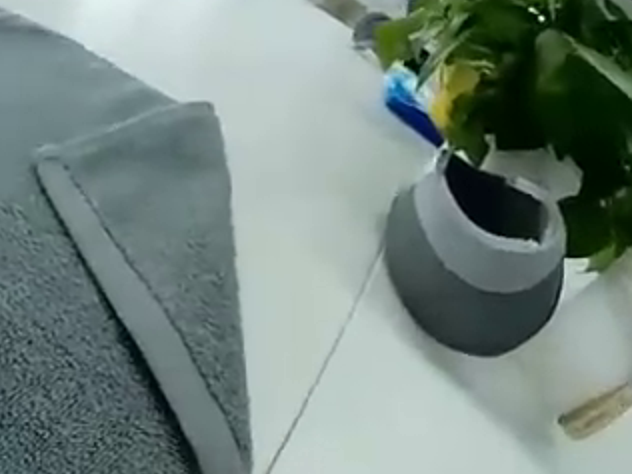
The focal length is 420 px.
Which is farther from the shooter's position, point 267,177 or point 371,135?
point 371,135

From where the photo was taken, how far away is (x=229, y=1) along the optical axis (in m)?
0.554

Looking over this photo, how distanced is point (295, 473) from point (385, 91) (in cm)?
59.6

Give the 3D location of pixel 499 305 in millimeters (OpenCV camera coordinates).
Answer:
(100, 32, 211)

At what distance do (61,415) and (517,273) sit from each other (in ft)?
0.695

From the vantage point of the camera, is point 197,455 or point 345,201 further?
point 345,201

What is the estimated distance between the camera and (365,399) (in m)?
0.172

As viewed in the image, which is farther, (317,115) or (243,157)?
(317,115)

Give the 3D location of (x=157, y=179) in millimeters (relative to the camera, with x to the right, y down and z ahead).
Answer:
(-69, -28, 178)

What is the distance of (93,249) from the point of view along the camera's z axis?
0.136 meters

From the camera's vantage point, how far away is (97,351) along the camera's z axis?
4.49 inches

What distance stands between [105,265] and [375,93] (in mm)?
514

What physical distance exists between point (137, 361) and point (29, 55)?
206mm

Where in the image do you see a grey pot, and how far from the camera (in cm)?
[471, 261], 21.4 cm

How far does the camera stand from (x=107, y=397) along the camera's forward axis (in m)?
0.106

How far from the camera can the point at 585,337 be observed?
23.6cm

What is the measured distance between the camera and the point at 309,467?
13.4cm

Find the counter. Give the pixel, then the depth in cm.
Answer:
[453,471], 17.5 cm

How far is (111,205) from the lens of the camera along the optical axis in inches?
6.02

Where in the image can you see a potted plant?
(555, 51)
